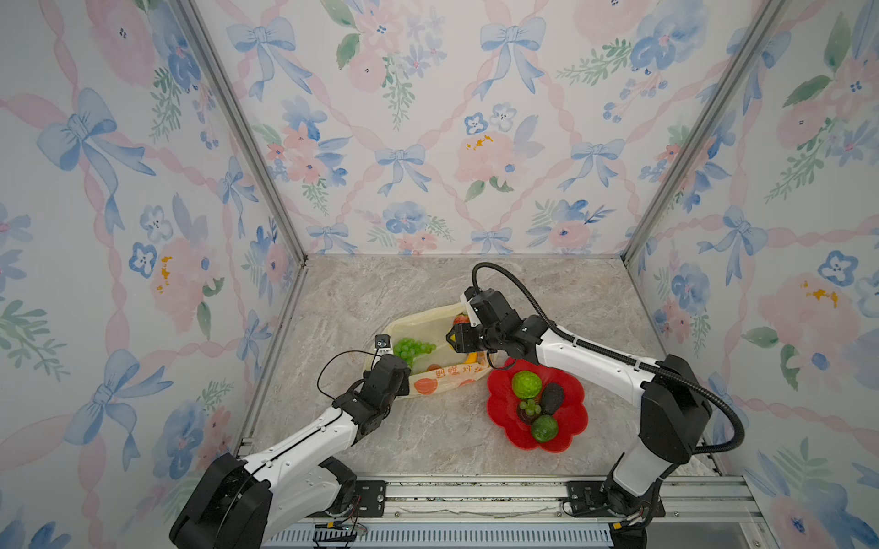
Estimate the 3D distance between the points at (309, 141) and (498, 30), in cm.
54.8
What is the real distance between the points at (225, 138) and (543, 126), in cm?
81.6
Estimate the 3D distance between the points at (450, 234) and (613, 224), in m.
0.55
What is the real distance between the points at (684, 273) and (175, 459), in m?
1.33
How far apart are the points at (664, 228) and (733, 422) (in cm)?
81.4
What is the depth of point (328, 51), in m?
0.78
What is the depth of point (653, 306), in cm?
112.3
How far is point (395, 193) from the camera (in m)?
1.07
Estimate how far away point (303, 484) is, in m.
0.58
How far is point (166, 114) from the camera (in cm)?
66.0
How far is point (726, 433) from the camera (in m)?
0.84
